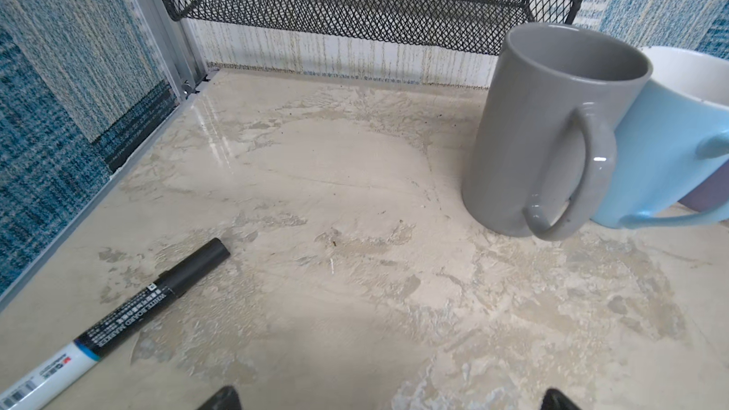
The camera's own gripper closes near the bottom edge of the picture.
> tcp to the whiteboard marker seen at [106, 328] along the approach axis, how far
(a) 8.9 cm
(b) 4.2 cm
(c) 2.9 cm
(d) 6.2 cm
(d)
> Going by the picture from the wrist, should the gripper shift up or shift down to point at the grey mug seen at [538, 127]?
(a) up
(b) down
(a)
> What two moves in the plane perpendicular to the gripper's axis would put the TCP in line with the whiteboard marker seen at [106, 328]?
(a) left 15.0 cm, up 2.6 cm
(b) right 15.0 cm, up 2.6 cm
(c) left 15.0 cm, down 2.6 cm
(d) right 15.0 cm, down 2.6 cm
(c)
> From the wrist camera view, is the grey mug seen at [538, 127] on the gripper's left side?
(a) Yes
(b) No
(b)
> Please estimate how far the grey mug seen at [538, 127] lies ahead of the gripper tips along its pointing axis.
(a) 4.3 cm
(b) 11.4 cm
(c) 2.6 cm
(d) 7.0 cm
(b)
